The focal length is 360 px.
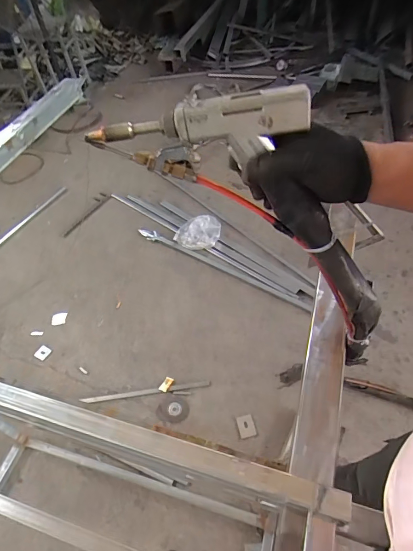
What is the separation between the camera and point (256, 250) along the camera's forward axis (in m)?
1.942

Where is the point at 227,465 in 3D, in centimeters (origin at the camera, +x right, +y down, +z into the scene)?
(2.7, 23.6, 45.1)

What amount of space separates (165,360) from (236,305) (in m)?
0.429

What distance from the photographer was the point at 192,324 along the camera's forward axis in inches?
68.74

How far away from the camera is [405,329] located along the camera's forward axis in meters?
1.646

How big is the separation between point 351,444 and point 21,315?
1.624 metres

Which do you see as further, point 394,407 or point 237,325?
point 237,325

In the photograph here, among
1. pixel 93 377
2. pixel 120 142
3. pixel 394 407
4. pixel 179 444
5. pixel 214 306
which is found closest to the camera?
pixel 120 142

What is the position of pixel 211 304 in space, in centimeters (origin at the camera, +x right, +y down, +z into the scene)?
(2.6, 14.5, 179.7)

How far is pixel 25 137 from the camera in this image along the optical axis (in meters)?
1.215

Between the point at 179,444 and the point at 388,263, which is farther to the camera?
the point at 388,263

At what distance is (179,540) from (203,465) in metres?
1.034

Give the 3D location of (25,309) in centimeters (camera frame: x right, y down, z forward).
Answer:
(-93.2, 17.5, 187.3)

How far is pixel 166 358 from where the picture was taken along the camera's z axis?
166.9 cm

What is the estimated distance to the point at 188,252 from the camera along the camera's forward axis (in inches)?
79.01

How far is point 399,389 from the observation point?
144.2cm

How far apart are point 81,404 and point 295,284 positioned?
1122mm

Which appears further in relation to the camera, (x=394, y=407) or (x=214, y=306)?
(x=214, y=306)

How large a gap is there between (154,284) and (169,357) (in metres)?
0.430

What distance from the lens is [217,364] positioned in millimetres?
1608

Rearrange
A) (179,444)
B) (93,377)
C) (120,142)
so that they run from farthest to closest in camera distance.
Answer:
(93,377), (179,444), (120,142)

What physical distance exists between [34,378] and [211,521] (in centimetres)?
94.1

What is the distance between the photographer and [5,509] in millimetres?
474
